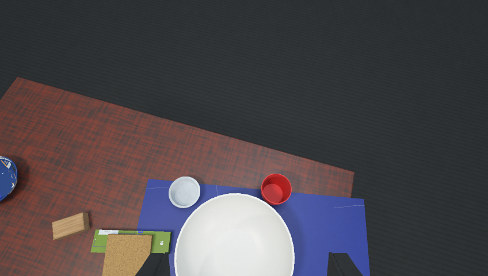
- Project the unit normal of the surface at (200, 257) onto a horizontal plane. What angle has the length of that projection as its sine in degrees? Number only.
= 36
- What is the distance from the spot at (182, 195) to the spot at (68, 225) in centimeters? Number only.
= 21
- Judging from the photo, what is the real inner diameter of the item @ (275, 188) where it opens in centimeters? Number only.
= 5
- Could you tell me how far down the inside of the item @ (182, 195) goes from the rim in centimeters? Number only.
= 2
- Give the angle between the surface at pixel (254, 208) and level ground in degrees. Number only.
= 56
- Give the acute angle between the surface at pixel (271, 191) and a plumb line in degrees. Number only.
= 90
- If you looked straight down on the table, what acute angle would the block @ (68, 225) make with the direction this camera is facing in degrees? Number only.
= 69
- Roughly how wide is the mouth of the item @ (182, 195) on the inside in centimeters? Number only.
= 5
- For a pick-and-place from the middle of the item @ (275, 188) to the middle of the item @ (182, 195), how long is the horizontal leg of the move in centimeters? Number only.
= 17
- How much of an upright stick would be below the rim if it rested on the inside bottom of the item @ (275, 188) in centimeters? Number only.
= 6
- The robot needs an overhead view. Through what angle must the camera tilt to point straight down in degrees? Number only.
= 22
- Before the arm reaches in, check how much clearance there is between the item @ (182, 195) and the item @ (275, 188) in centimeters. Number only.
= 12
